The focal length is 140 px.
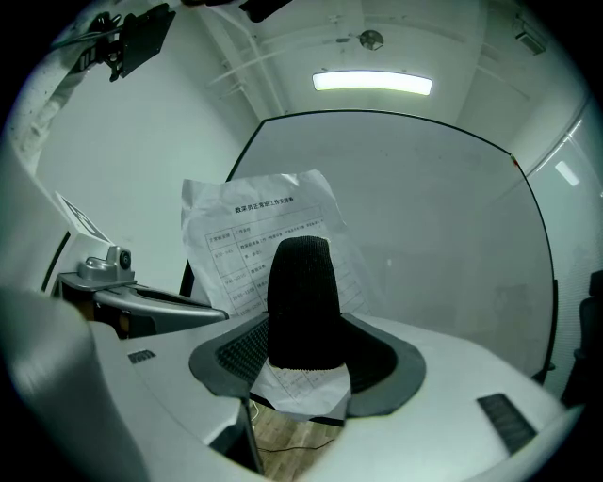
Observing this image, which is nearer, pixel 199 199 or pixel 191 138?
pixel 199 199

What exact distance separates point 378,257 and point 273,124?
0.608 m

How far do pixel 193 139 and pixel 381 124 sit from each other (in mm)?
1800

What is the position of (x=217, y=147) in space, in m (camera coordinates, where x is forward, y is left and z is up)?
(1.370, 1.031, 1.138)

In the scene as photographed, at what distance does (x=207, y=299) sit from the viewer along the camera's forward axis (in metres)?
0.109

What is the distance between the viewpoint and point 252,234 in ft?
0.447

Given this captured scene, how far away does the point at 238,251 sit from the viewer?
0.128 metres

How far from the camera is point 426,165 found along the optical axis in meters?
0.277

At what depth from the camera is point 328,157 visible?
34.2 cm

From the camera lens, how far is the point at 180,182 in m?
1.082

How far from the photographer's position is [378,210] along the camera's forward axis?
0.268m

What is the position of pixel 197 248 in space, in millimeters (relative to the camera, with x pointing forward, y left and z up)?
(114, 98, -6)

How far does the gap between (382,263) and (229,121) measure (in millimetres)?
2319

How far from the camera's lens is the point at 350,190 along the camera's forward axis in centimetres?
29.6

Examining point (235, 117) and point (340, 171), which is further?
point (235, 117)

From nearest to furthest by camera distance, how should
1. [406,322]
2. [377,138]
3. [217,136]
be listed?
[406,322] < [377,138] < [217,136]

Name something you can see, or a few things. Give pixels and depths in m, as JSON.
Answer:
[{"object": "paper", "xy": [246, 235], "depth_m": 0.134}]

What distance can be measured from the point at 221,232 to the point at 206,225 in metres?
0.017
